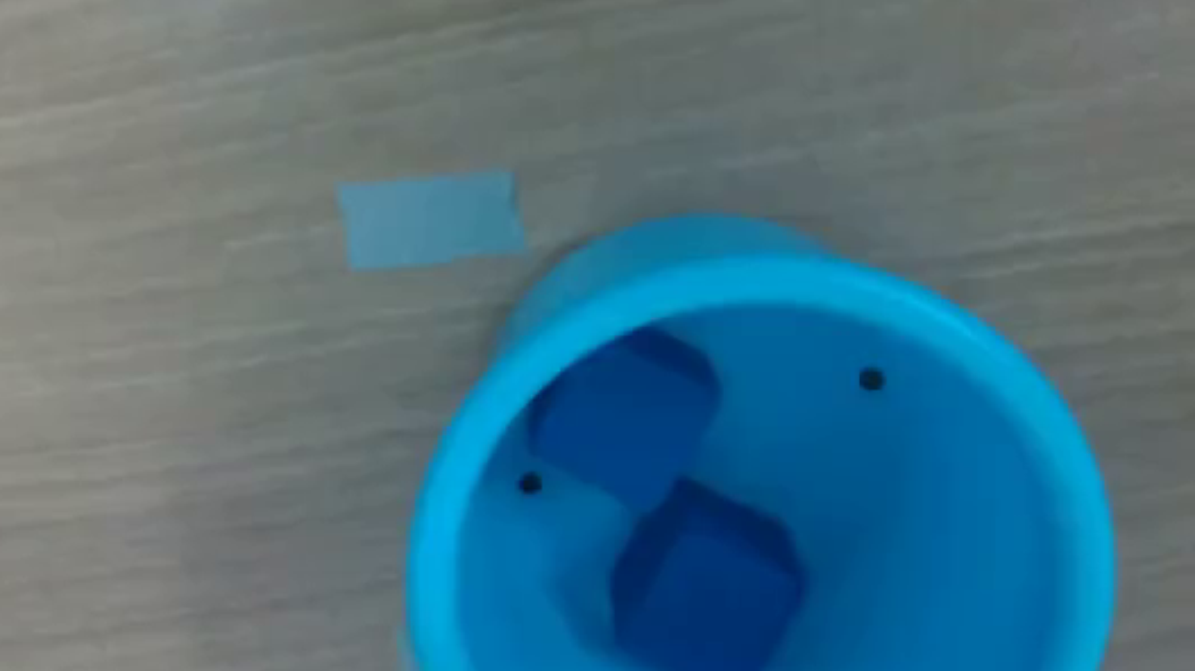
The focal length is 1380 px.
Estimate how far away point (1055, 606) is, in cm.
20.2
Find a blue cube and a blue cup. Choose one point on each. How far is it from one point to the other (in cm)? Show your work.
Blue cube: at (708, 581), depth ≈ 24.2 cm
Blue cup: at (930, 477), depth ≈ 24.5 cm
Difference in the image plane ≈ 4.3 cm
Depth difference = 24.5 - 24.2 = 0.3 cm
Distance = √(difference in the image plane² + depth difference²) = √(4.3² + 0.3²) = 4.3 cm
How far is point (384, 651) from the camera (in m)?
0.28
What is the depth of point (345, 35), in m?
0.26
